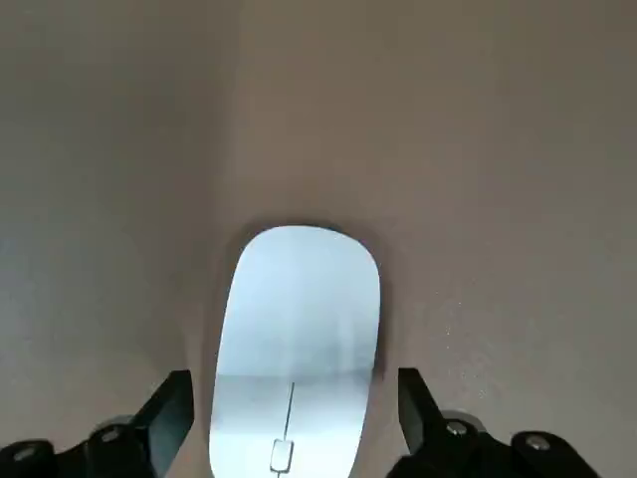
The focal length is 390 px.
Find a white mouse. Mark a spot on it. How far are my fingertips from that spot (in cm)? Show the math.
Where the fingertips would meet: pixel (298, 375), depth ~ 15.6 cm
White mouse: pixel (300, 334), depth ~ 14.7 cm
Ahead = object depth - fingertip depth = 14.7 - 15.6 = -0.9 cm
Right of the fingertips ~ 0.1 cm
Down from the fingertips ~ -1.9 cm
Straight-line distance = sqrt(ahead**2 + right**2 + down**2) = sqrt((-0.9)**2 + 0.1**2 + (-1.9)**2) = 2.1 cm
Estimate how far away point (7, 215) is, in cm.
15.9
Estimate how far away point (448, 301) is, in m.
0.169
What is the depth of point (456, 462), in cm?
8.5
